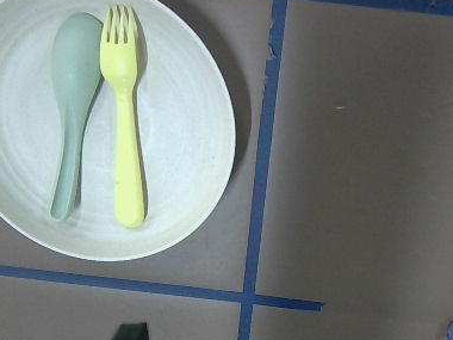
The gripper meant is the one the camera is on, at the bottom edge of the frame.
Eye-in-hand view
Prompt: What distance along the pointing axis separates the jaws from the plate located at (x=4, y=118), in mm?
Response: 251 millimetres.

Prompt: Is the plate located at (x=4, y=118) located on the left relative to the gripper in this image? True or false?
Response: True.

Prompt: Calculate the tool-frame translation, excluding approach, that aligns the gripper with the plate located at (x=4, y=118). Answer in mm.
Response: Left: 213 millimetres; up: 45 millimetres.

